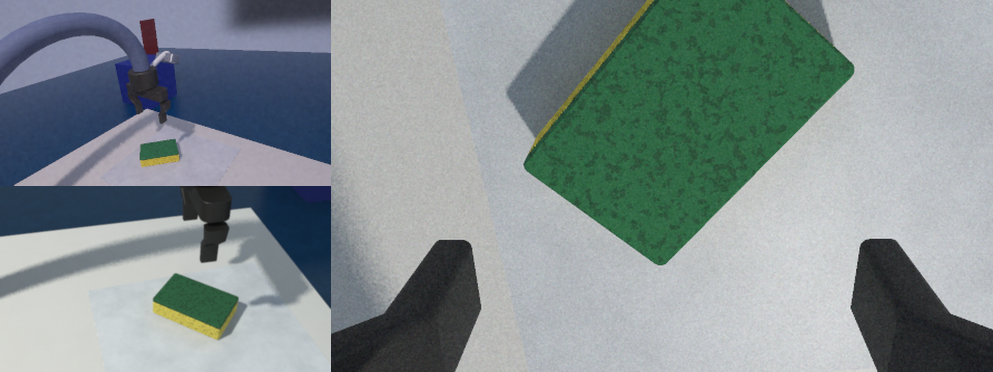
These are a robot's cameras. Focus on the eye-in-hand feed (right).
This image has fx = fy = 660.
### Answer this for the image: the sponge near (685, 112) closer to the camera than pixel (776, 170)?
Yep.

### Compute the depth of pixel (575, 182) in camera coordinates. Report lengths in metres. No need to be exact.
From where the picture was taken, pixel (575, 182) is about 0.25 m away.

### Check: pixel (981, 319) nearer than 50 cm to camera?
Yep.

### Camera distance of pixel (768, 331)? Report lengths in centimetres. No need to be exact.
The distance between the lens and pixel (768, 331) is 32 cm.

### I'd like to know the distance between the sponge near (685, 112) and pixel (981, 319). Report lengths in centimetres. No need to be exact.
In the real scene, the sponge near (685, 112) and pixel (981, 319) are separated by 19 cm, point to point.

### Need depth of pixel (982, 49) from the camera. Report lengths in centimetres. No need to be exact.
Pixel (982, 49) lies at roughly 26 cm from the camera.

